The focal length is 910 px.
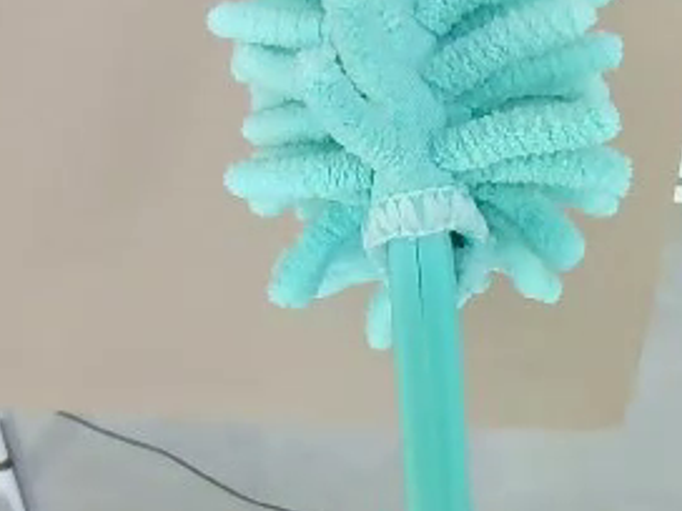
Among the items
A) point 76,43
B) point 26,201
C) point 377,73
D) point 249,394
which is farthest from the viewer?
point 249,394

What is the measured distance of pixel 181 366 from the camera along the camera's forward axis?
48.5 centimetres

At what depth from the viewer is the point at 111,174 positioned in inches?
17.18

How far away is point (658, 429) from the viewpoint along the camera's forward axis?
155.8 cm

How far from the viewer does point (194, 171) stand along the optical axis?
1.423ft

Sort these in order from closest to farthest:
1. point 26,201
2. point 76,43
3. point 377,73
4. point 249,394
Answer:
point 377,73
point 76,43
point 26,201
point 249,394

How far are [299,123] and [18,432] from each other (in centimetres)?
164.4

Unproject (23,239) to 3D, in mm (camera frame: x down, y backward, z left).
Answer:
(-12, -455, 164)

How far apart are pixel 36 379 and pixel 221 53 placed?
217mm

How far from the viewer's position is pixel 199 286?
46.2 centimetres

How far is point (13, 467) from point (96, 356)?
133.9 cm

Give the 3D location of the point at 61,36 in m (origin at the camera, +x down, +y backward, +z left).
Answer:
(-0.105, -0.406, 0.130)

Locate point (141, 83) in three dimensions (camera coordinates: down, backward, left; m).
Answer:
(-0.081, -0.415, 0.093)

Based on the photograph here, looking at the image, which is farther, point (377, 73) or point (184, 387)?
point (184, 387)

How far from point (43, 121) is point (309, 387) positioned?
197mm

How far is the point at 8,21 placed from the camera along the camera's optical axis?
40.2 cm

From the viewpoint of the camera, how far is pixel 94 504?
5.587 feet

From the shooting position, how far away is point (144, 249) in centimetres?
45.4

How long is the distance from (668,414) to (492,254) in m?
1.535

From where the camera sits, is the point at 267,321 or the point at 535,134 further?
the point at 267,321

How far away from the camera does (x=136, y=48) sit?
407 mm

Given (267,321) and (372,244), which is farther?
(267,321)

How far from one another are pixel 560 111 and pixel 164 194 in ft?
1.081
